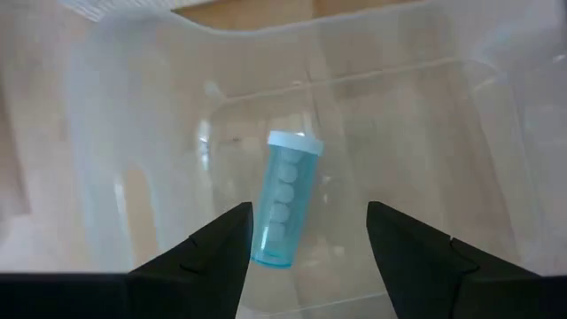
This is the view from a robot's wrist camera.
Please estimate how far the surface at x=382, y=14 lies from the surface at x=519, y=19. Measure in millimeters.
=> Around 76 mm.
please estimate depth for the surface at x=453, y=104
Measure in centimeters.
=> Around 15.6 cm.
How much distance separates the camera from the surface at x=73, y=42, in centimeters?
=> Around 15.7 cm.
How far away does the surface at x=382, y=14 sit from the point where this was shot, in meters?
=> Around 0.157 m.
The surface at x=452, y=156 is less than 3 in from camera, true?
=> No.
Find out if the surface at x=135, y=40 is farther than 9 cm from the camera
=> Yes.
